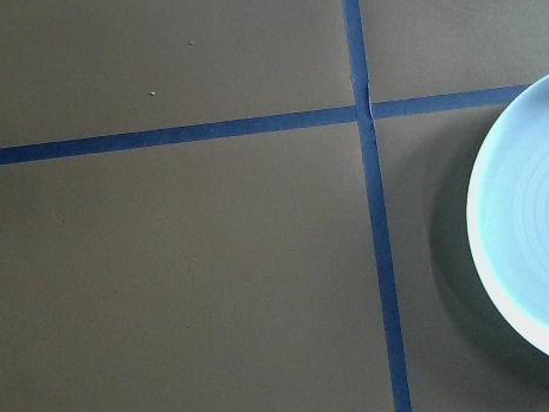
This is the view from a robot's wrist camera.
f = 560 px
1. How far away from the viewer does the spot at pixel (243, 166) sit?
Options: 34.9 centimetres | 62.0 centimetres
34.9 centimetres
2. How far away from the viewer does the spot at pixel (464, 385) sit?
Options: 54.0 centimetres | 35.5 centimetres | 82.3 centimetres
35.5 centimetres
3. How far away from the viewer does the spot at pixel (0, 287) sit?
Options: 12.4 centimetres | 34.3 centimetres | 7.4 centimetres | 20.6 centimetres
34.3 centimetres
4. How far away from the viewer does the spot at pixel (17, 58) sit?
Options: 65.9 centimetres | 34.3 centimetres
34.3 centimetres
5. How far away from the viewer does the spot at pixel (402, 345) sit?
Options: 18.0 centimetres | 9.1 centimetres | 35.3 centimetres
35.3 centimetres
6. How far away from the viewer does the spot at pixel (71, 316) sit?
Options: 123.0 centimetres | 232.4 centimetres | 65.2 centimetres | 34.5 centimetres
34.5 centimetres
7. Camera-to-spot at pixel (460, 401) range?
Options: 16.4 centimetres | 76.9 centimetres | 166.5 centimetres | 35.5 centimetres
35.5 centimetres
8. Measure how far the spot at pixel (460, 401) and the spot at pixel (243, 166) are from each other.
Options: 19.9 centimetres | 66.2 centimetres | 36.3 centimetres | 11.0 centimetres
19.9 centimetres
